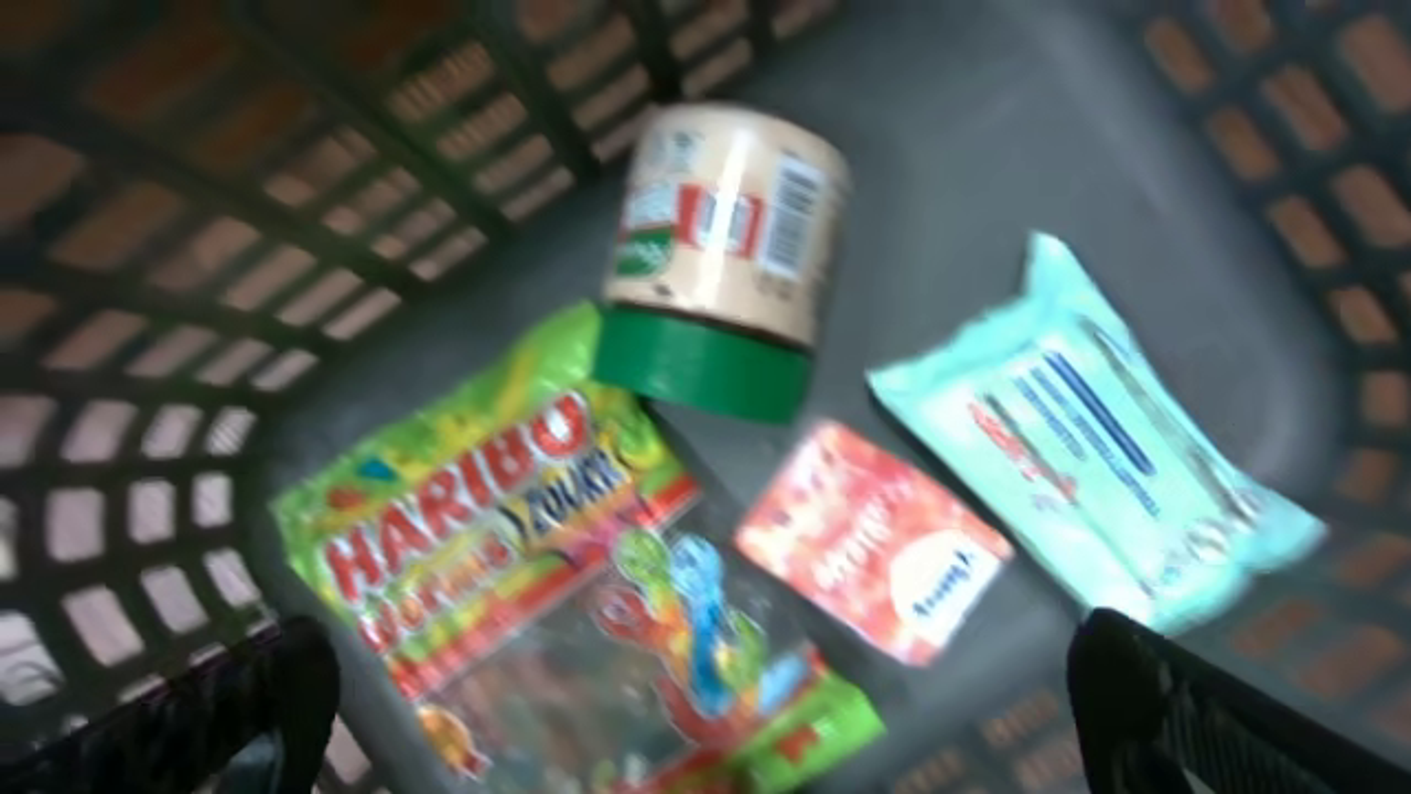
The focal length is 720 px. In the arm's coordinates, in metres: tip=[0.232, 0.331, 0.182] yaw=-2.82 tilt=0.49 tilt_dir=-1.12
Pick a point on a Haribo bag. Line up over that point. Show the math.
Haribo bag: at (508, 530)
Spot straight below the gripper: (735, 507)
Offset right in the image ≈ -0.074 m
Offset up in the image ≈ -0.006 m
Image right, in the arm's axes = (cos(yaw), sin(yaw)) = (cos(-2.82), sin(-2.82)) = (-0.949, -0.316)
Image up, in the arm's axes = (-sin(yaw), cos(yaw)) = (0.316, -0.949)
Move = offset right * image right + offset up * image up = -0.074 * (-0.949, -0.316) + (-0.006) * (0.316, -0.949) = (0.068, 0.029) m
Goal = tip + move = (0.232, 0.331) + (0.068, 0.029) = (0.300, 0.360) m
Distance to move = sqrt(0.068^2 + 0.029^2) = 0.074 m
Lined up before the move (within 0.02 m)? 0.074 >= 0.02, so no
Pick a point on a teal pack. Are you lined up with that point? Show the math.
Teal pack: at (1103, 442)
Spot straight below the gripper: (735, 507)
Offset right in the image ≈ 0.116 m
Offset up in the image ≈ 0.025 m
Image right, in the arm's axes = (cos(yaw), sin(yaw)) = (cos(-2.82), sin(-2.82)) = (-0.949, -0.316)
Image up, in the arm's axes = (-sin(yaw), cos(yaw)) = (0.316, -0.949)
Move = offset right * image right + offset up * image up = 0.116 * (-0.949, -0.316) + 0.025 * (0.316, -0.949) = (-0.102, -0.060) m
Goal = tip + move = (0.232, 0.331) + (-0.102, -0.060) = (0.130, 0.271) m
Distance to move = sqrt((-0.102)^2 + (-0.060)^2) = 0.118 m
Lined up (within 0.02 m)? 0.118 >= 0.02, so no
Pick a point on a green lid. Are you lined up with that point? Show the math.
Green lid: at (702, 367)
Spot straight below the gripper: (735, 507)
Offset right in the image ≈ -0.007 m
Offset up in the image ≈ 0.046 m
Image right, in the arm's axes = (cos(yaw), sin(yaw)) = (cos(-2.82), sin(-2.82)) = (-0.949, -0.316)
Image up, in the arm's axes = (-sin(yaw), cos(yaw)) = (0.316, -0.949)
Move = offset right * image right + offset up * image up = -0.007 * (-0.949, -0.316) + 0.046 * (0.316, -0.949) = (0.021, -0.041) m
Goal = tip + move = (0.232, 0.331) + (0.021, -0.041) = (0.253, 0.290) m
Distance to move = sqrt(0.021^2 + (-0.041)^2) = 0.046 m
Lined up (within 0.02 m)? 0.046 >= 0.02, so no
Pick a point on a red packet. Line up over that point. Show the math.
Red packet: at (871, 541)
Spot straight below the gripper: (735, 507)
Offset right in the image ≈ 0.045 m
Offset up in the image ≈ -0.008 m
Image right, in the arm's axes = (cos(yaw), sin(yaw)) = (cos(-2.82), sin(-2.82)) = (-0.949, -0.316)
Image up, in the arm's axes = (-sin(yaw), cos(yaw)) = (0.316, -0.949)
Move = offset right * image right + offset up * image up = 0.045 * (-0.949, -0.316) + (-0.008) * (0.316, -0.949) = (-0.045, -0.007) m
Goal = tip + move = (0.232, 0.331) + (-0.045, -0.007) = (0.187, 0.324) m
Distance to move = sqrt((-0.045)^2 + (-0.007)^2) = 0.046 m
Lined up before the move (within 0.02 m)? 0.046 >= 0.02, so no
